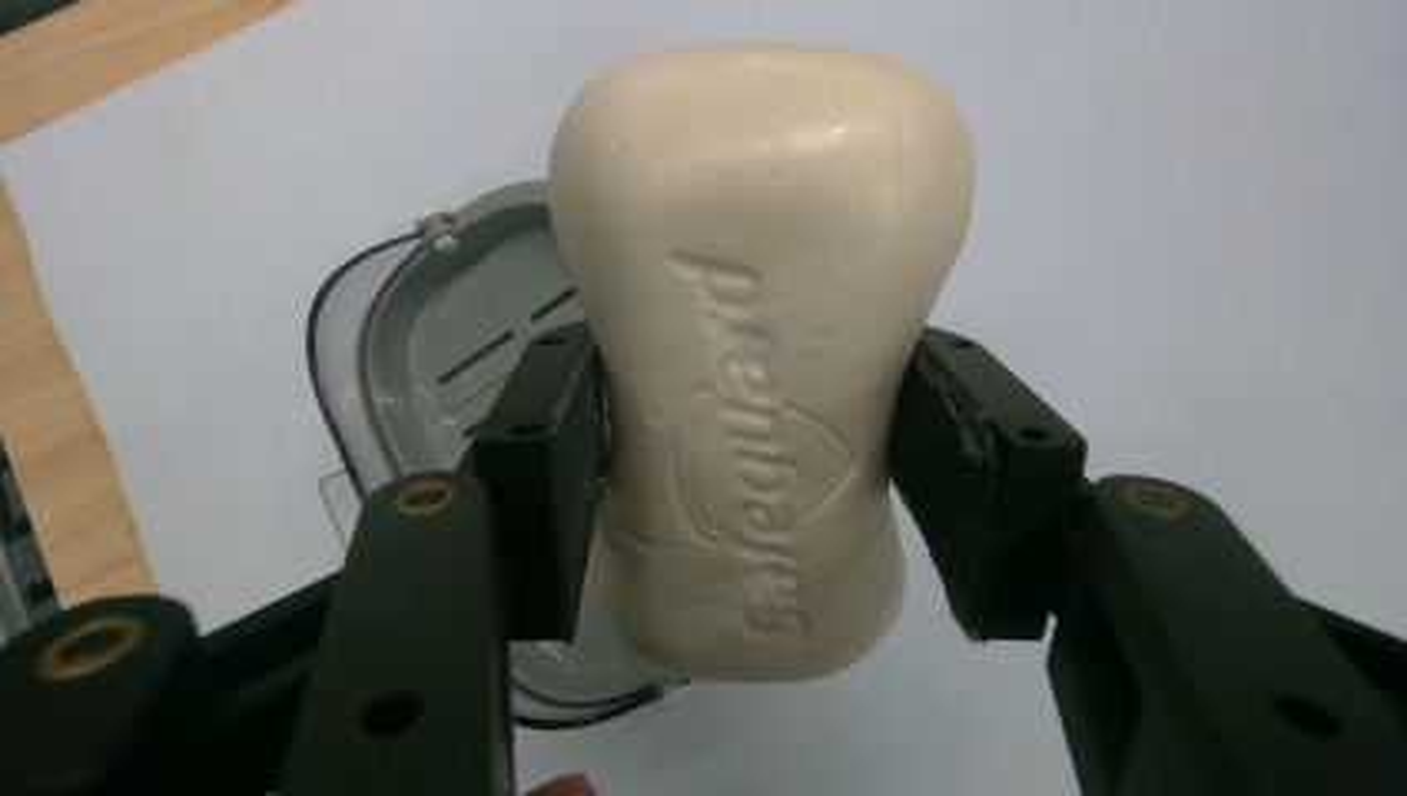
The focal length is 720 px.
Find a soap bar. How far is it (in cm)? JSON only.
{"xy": [758, 174], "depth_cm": 8.5}
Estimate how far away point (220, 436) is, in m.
0.212
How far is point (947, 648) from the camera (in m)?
0.200
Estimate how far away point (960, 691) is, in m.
0.198
